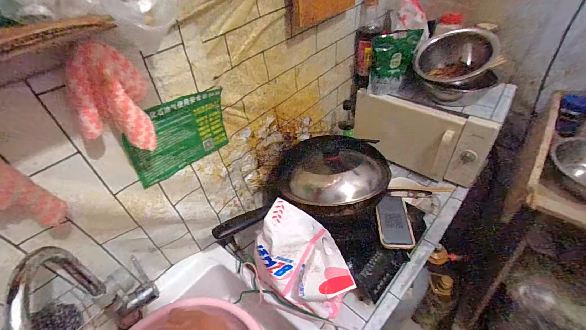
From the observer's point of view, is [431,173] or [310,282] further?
[431,173]

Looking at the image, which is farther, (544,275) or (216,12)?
(544,275)

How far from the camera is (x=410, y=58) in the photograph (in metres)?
0.840

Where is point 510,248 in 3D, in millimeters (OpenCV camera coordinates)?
(646, 249, 834)

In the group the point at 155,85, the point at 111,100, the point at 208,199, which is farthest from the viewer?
the point at 208,199

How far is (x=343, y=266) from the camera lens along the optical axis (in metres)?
0.527

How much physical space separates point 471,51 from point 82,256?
107.4 centimetres

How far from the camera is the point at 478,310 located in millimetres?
996

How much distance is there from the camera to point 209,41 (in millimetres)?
527

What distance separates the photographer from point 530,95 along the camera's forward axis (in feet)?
2.926

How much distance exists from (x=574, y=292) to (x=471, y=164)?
381 millimetres

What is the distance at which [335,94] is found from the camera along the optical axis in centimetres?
93.0

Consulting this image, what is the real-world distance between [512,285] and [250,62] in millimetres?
999

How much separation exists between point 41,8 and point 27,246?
38.0cm

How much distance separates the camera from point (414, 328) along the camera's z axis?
47.71 inches

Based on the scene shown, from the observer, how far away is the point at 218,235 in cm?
58.5

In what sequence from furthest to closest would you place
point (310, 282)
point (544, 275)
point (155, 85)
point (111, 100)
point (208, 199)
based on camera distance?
point (544, 275), point (208, 199), point (310, 282), point (155, 85), point (111, 100)

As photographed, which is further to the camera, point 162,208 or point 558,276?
point 558,276

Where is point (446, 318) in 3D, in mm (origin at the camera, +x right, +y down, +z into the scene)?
(604, 602, 1104)

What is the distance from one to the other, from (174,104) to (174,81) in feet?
0.135

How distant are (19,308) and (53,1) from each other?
344 mm

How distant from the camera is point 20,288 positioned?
34.2 cm

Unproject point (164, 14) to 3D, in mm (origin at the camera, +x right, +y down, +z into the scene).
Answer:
(-208, -242, 452)
